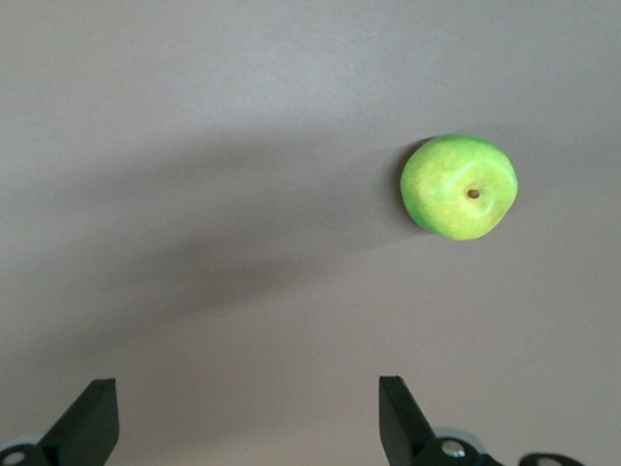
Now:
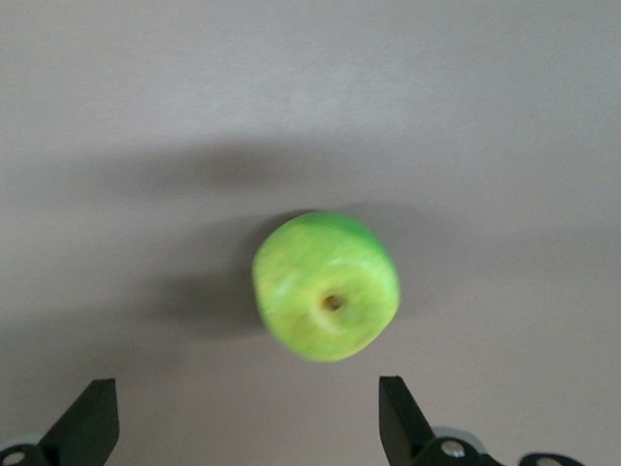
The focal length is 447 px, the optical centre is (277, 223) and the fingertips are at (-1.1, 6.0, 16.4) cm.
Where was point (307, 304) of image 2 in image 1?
[457, 196]
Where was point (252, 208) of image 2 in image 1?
[383, 144]
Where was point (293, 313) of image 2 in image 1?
[449, 203]
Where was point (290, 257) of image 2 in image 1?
[441, 164]
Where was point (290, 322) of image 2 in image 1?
[447, 210]
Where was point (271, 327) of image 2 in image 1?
[434, 216]
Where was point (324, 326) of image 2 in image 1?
[470, 210]
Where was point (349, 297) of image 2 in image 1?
[485, 187]
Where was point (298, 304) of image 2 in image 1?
[451, 196]
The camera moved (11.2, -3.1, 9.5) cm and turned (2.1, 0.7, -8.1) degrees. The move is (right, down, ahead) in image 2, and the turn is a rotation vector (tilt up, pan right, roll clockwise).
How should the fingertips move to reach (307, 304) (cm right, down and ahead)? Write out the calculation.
Match in image 1: (457, 196)
Lens distortion: small
Without the rotation = (457, 196) rotated by (-2.1, -0.7, 8.1) degrees = (451, 238)
Disparity in x = 451 − 307 = 144 px
Pixels from centre = 451 − 277 = 174 px
Depth = (focal length × move right − pixels from centre × move ahead) ÷ disparity = (447 × 11.2 − 174 × 9.5) ÷ 144 = (5006.4 − 1653) ÷ 144 = 3353.4 ÷ 144 = 23.3 cm
Right of the camera = (x − centre x) × depth ÷ focal length = (307 − 277) × 23.3 ÷ 447 = 1.6 cm
Down from the camera = (y − centre y) × depth ÷ focal length = (304 − 223) × 23.3 ÷ 447 = 4.2 cm
Offset = (right, down, depth) − fingertips = (1.6, 4.2, 23.3) − (-1.1, 6.0, 16.4) = (2.7, -1.8, 6.9) cm
If I closed now, would that point be between the fingertips? no
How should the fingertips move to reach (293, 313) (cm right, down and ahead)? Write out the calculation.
Match in image 1: (449, 203)
Lens distortion: small
Without the rotation = (449, 203) rotated by (-2.1, -0.7, 8.1) degrees = (443, 243)
Disparity in x = 443 − 293 = 150 px
Pixels from centre = 443 − 277 = 166 px
Depth = (focal length × move right − pixels from centre × move ahead) ÷ disparity = (447 × 11.2 − 166 × 9.5) ÷ 150 = (5006.4 − 1577) ÷ 150 = 3429.4 ÷ 150 = 22.9 cm
Right of the camera = (x − centre x) × depth ÷ focal length = (293 − 277) × 22.9 ÷ 447 = 0.8 cm
Down from the camera = (y − centre y) × depth ÷ focal length = (313 − 223) × 22.9 ÷ 447 = 4.6 cm
Offset = (right, down, depth) − fingertips = (0.8, 4.6, 22.9) − (-1.1, 6.0, 16.4) = (1.9, -1.4, 6.5) cm
If I closed now, would that point be between the fingertips? no
